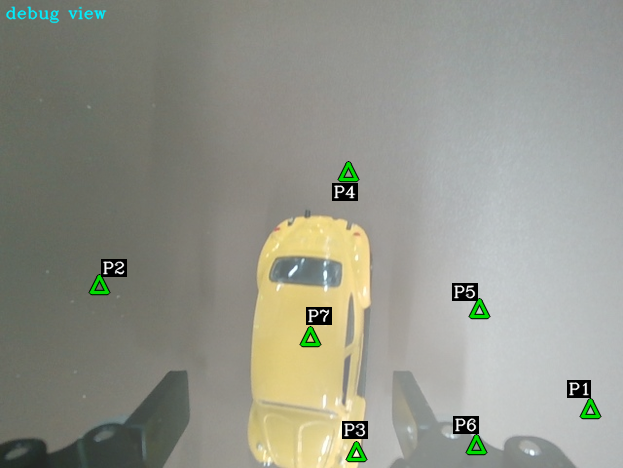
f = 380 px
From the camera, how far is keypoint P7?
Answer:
0.130m
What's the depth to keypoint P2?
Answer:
0.188m
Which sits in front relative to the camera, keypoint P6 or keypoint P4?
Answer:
keypoint P6
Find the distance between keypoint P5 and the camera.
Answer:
0.152m
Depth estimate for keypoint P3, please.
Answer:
0.142m
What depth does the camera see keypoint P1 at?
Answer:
0.145m
